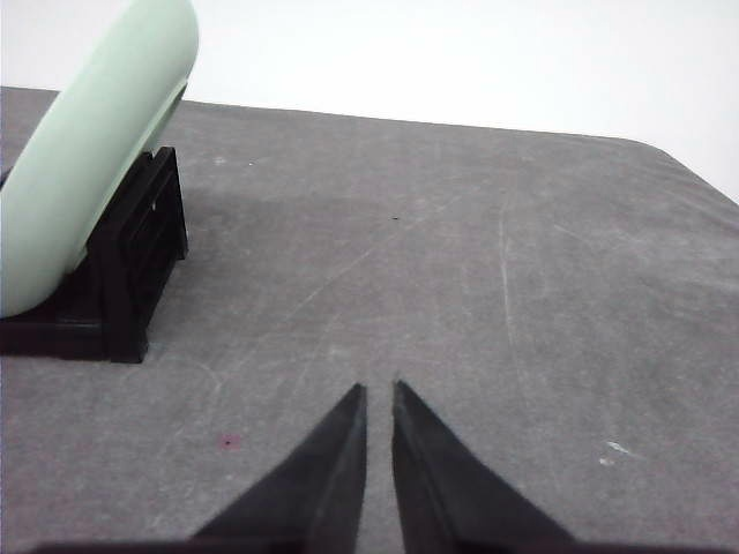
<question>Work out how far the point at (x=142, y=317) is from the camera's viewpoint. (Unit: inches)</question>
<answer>About 11.6 inches.</answer>
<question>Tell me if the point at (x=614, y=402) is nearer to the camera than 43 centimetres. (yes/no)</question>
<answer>yes</answer>
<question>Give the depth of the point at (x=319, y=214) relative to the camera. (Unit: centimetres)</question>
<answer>Its depth is about 45.7 centimetres.</answer>
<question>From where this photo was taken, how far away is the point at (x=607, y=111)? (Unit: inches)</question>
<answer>28.0 inches.</answer>
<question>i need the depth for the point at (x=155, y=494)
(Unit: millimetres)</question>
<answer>Roughly 224 millimetres from the viewpoint.</answer>
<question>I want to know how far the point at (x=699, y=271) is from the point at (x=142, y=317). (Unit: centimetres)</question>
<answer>Around 42.8 centimetres, point to point.</answer>
